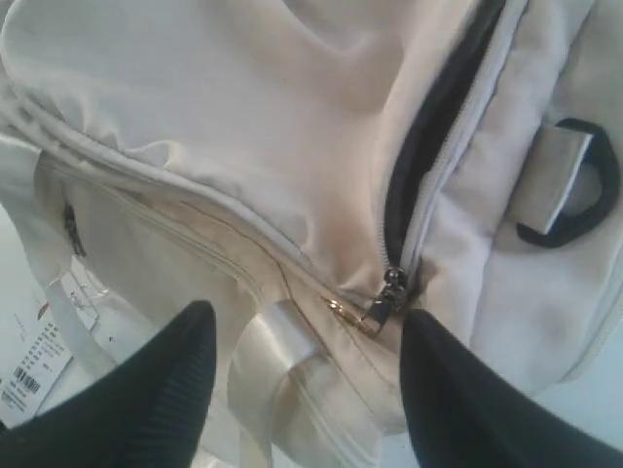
To line the gripper up with the paper label @ [29, 374], it should move 23.3 cm to the left and 19.8 cm down.
The paper label @ [29, 374] sits 40.8 cm from the camera.
